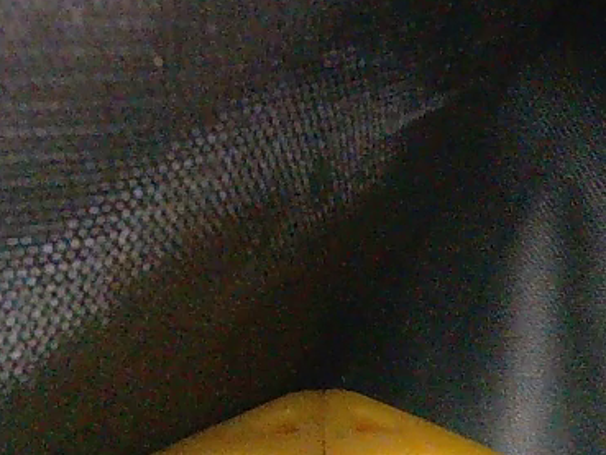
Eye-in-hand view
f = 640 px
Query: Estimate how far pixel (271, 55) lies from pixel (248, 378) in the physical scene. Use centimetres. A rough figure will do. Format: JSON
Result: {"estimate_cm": 4}
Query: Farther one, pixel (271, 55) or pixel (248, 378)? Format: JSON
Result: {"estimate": "pixel (248, 378)"}
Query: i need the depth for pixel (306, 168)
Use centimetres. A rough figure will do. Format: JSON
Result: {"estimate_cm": 7}
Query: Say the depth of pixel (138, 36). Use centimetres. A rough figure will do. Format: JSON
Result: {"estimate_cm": 5}
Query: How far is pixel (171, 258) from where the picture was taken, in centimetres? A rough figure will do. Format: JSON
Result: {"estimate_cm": 6}
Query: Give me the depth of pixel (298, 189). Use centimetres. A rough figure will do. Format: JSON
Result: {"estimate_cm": 7}
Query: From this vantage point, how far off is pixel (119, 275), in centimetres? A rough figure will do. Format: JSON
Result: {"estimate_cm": 6}
